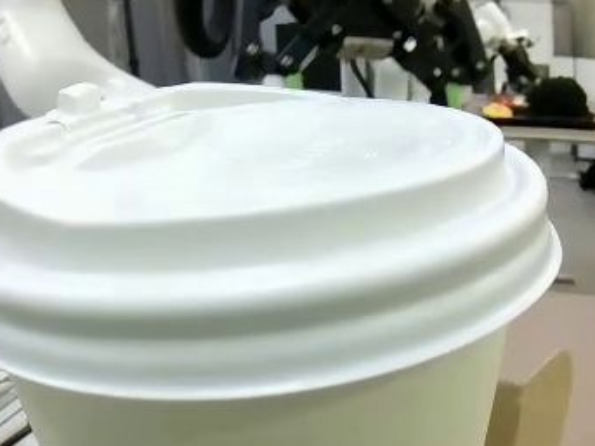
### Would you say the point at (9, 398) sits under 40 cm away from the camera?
nope

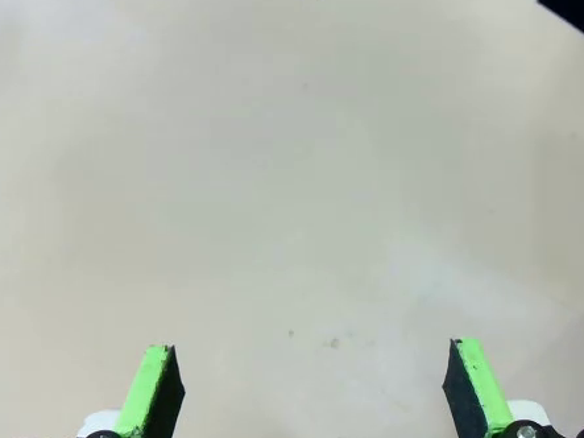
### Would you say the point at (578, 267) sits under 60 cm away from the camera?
yep

